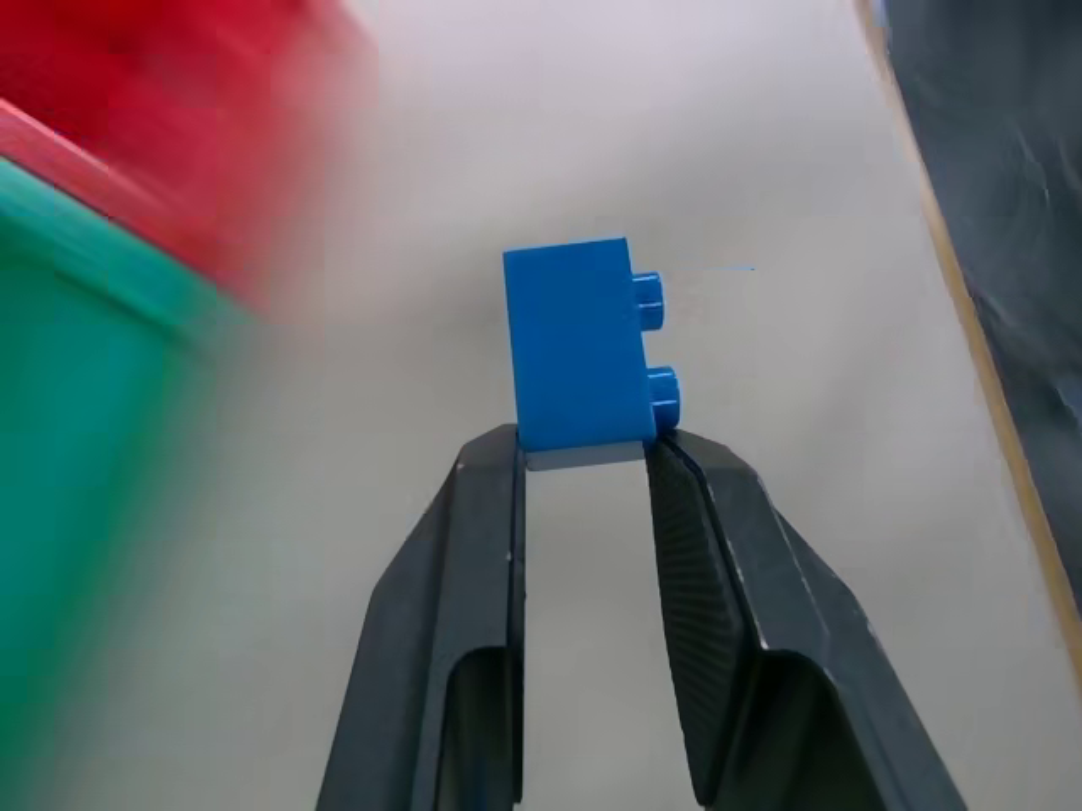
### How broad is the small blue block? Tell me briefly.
19 mm wide.

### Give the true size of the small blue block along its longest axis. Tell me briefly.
I'd put the small blue block at 32 mm.

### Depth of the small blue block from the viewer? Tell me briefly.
It's about 94 mm away.

